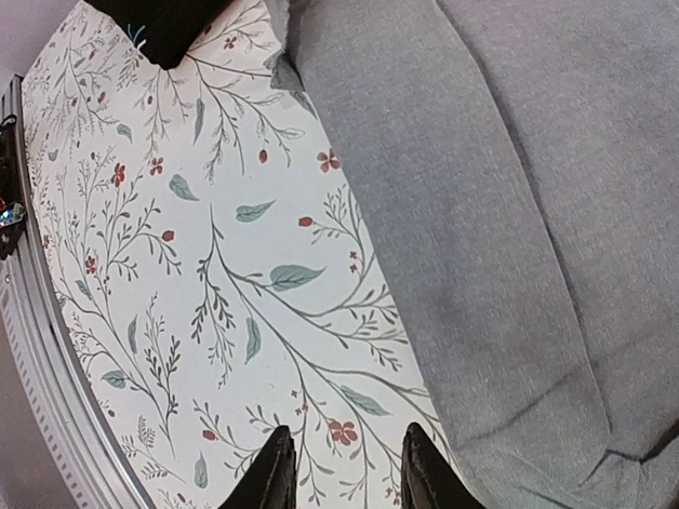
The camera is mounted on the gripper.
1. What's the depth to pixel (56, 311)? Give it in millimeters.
270 mm
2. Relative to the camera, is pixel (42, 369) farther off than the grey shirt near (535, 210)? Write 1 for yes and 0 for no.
1
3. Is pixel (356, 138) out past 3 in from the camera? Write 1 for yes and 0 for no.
1
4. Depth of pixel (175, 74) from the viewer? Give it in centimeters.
24.2 cm
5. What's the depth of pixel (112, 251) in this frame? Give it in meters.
0.246 m
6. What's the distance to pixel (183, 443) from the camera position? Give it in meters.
0.214 m
